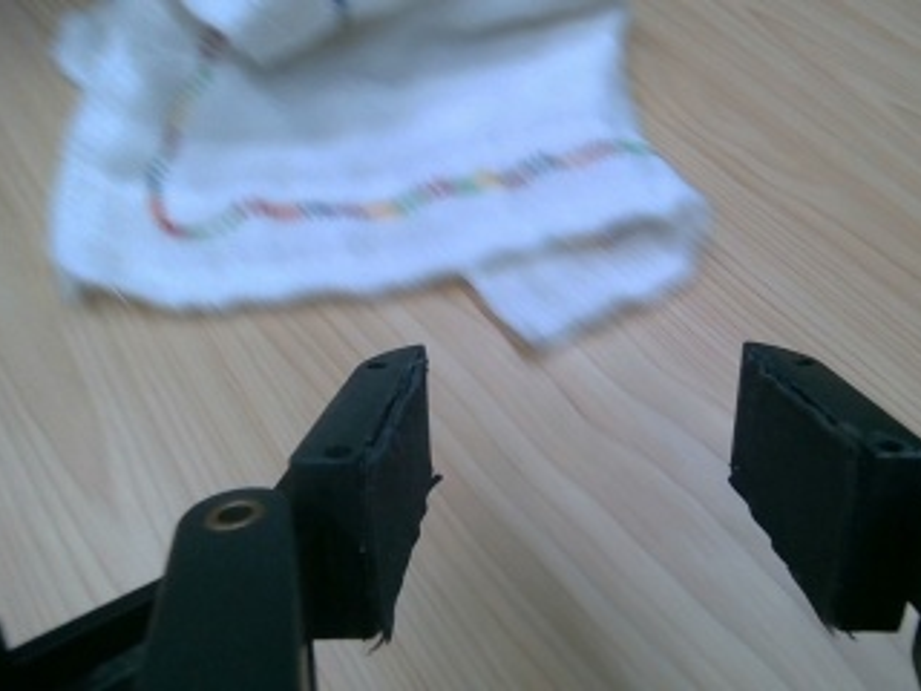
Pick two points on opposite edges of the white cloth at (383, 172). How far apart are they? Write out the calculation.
Physical size ≈ 20.3 cm
Edges: (59, 172), (674, 172)
Apparent size = 674 - 59 = 615 px
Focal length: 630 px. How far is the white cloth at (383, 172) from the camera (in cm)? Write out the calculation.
Depth = focal length × physical size / apparent size = 630 × 20.3 / 615 = 20.8 cm
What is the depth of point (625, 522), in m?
0.157
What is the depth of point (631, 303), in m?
0.189
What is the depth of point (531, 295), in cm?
18.7
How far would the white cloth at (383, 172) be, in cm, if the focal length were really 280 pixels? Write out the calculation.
Depth = focal length × physical size / apparent size = 280 × 20.3 / 615 = 9.2 cm
